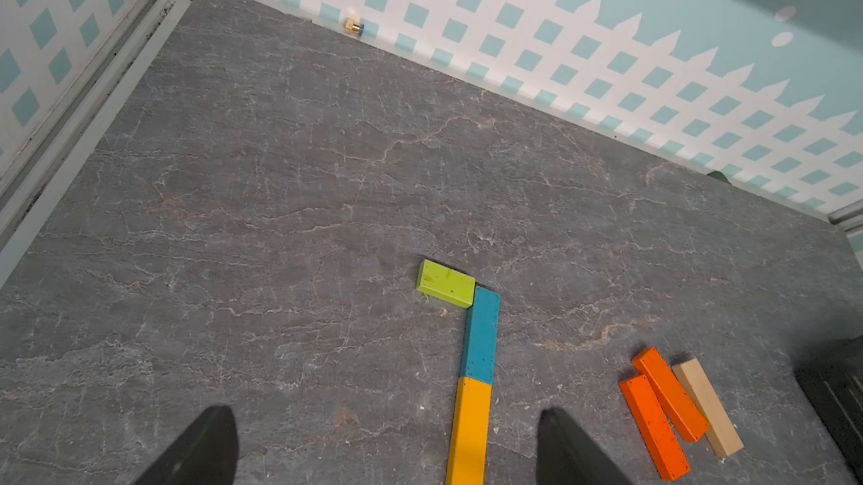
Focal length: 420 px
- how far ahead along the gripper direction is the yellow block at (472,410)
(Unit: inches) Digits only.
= 7.9
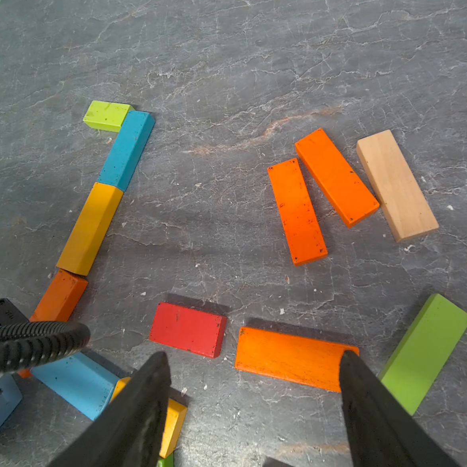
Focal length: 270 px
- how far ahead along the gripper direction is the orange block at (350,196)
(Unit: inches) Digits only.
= 5.9
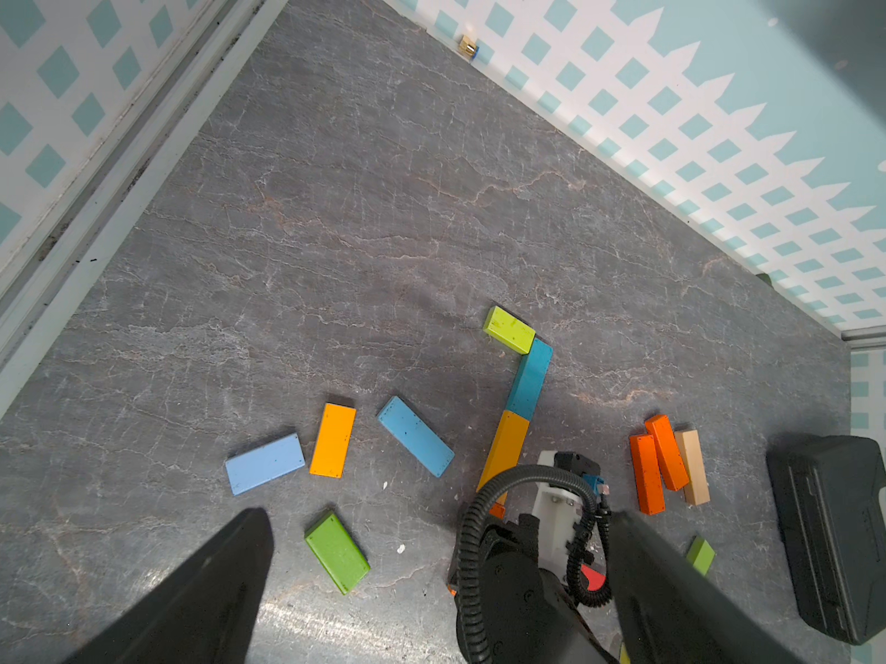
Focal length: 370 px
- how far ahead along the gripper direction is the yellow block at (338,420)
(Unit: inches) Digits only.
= 8.3
